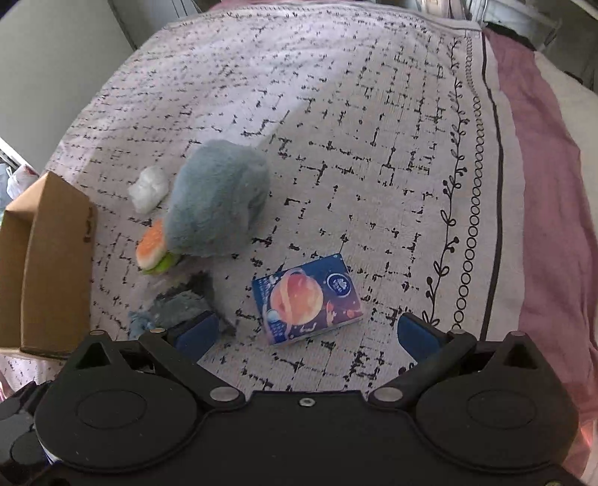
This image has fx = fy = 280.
### Does pixel (409, 158) or pixel (321, 259) sit farther from the camera?
pixel (409, 158)

### Does pixel (299, 170) or pixel (276, 340) sit farther from the camera?
pixel (299, 170)

### Does pixel (283, 33) or pixel (325, 123) sit farther from the camera?
pixel (283, 33)

### Range to pixel (203, 221) (centimeters)?
~17.4 cm

### what is distance between pixel (325, 123) and pixel (203, 221)
Measure in centimeters.
~17.0 cm

### If you measured straight from pixel (283, 33) to pixel (299, 170) with a ruler, what would you get (centimeters)?
~31.4 cm

### Can you measure pixel (276, 340) to pixel (321, 259) (centimeters)?
~6.7 cm

